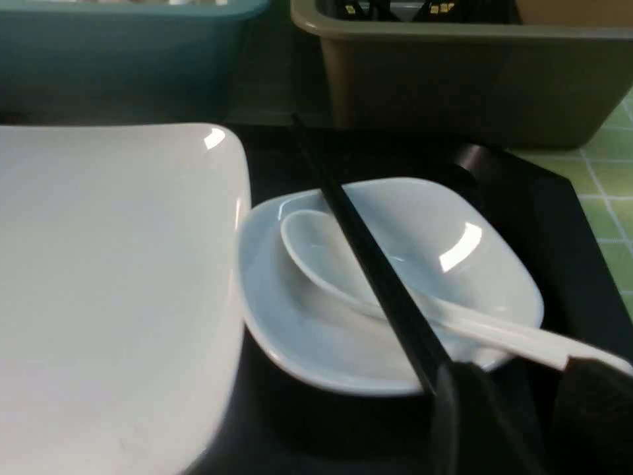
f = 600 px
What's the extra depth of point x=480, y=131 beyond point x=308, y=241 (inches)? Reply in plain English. About 3.7in further away.
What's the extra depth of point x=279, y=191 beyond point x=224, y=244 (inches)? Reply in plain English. About 2.0in further away.
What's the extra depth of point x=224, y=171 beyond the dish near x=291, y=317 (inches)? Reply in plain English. About 2.6in further away.
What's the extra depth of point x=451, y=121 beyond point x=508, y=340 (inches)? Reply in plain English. About 5.9in further away.
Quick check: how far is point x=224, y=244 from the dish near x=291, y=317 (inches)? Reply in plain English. Straight line: 2.5in.
